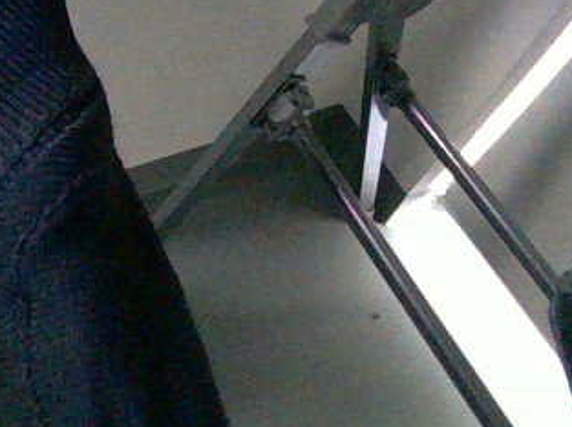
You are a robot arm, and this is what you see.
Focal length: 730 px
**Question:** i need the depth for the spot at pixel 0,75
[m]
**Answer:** 0.083 m

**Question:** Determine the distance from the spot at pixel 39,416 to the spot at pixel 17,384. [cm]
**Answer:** 0.5 cm

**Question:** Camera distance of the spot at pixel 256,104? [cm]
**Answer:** 89.4 cm

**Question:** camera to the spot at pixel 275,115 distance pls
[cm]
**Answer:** 89.8 cm

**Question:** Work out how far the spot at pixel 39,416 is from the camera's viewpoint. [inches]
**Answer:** 3.4 in

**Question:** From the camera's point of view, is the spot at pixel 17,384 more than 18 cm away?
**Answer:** no

